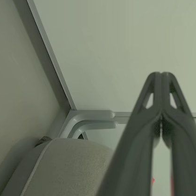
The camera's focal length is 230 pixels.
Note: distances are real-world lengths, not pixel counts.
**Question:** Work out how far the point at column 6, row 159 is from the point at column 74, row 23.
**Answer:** 48.7 cm.

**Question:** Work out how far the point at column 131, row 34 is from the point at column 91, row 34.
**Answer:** 14.0 cm.

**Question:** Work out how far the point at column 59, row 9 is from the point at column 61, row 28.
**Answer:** 6.5 cm.

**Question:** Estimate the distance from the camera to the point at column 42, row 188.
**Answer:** 70.3 cm.

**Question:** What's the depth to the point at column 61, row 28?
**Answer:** 79.9 cm.

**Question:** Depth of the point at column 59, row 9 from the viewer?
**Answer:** 75.5 cm.

